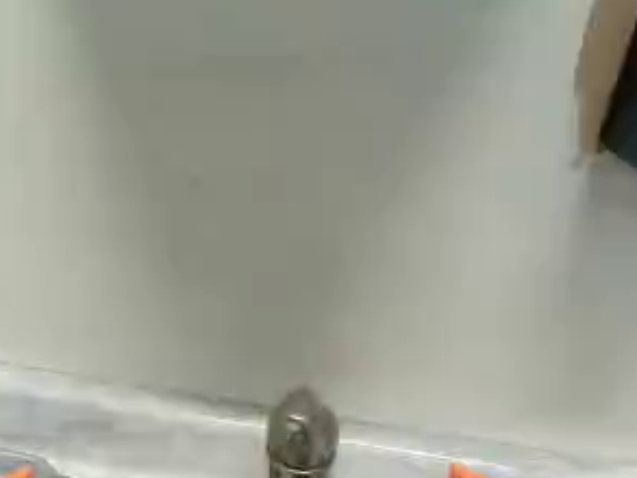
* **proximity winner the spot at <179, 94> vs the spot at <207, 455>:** the spot at <179, 94>
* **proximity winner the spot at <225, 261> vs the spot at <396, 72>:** the spot at <396, 72>
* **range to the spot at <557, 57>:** 33.3 cm
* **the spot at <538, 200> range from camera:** 36.3 cm
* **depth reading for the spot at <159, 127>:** 37.0 cm
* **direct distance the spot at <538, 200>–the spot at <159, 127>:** 25.1 cm
